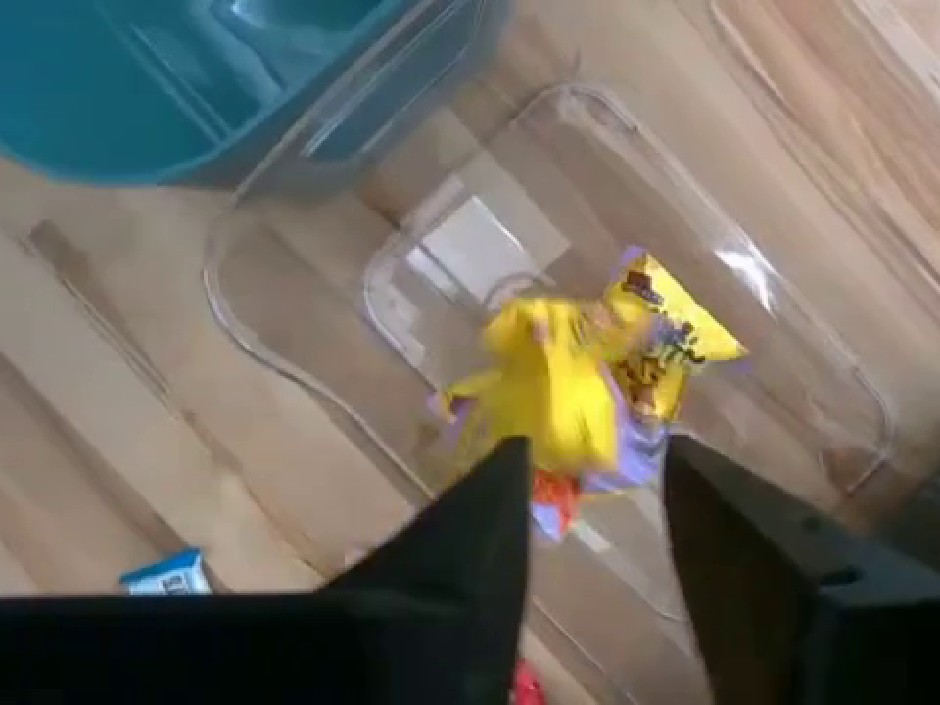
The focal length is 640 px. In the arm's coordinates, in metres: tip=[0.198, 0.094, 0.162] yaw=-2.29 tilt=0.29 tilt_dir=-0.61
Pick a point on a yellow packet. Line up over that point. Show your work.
Yellow packet: pixel (553, 392)
Going straight down, the gripper lands at: (585, 377)
Gap right in the picture ≈ -0.012 m
Gap up in the picture ≈ -0.006 m
Picture right, in the arm's axes = (cos(yaw), sin(yaw)) = (cos(-2.29), sin(-2.29)) = (-0.659, -0.752)
Picture up, in the arm's axes = (-sin(yaw), cos(yaw)) = (0.752, -0.659)
Move = gap right × picture right + gap up × picture up = -0.012 × (-0.659, -0.752) + (-0.006) × (0.752, -0.659) = (0.003, 0.013) m
Target = tip + move = (0.198, 0.094) + (0.003, 0.013) = (0.201, 0.107) m
Length of the move = √(0.003² + 0.013²) = 0.013 m
Lined up before the move (within 0.02 m)? 0.013 < 0.02, so yes
